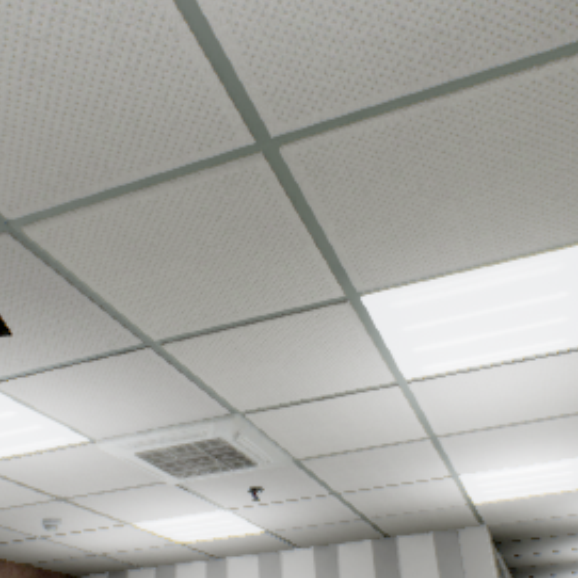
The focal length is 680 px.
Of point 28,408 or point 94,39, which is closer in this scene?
point 94,39

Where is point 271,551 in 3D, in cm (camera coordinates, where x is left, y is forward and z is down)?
(20, 757, 299)

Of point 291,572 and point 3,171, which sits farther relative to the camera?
point 291,572

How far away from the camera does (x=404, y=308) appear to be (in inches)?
122

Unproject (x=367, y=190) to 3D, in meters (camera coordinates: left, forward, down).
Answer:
(-0.27, 2.40, -0.33)

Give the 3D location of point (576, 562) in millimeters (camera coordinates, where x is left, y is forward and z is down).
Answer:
(-3930, 9176, 3753)

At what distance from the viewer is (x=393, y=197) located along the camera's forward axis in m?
2.43

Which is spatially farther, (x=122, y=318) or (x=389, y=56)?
(x=122, y=318)

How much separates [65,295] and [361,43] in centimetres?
164

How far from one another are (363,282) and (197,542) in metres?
5.08

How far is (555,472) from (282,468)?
2243 millimetres

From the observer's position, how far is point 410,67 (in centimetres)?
196

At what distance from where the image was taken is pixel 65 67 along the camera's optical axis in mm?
1891

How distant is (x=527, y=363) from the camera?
3.67 meters

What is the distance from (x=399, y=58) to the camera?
1.93 metres

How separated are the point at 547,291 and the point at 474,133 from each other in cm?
113

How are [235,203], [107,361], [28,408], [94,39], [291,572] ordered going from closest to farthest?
[94,39]
[235,203]
[107,361]
[28,408]
[291,572]

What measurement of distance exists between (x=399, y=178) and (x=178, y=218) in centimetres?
79

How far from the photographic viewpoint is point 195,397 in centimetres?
382

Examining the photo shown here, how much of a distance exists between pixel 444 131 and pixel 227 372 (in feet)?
6.09

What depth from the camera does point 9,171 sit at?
2217mm

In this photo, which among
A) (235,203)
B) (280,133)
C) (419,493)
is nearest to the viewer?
(280,133)

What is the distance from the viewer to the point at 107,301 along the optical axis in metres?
2.91
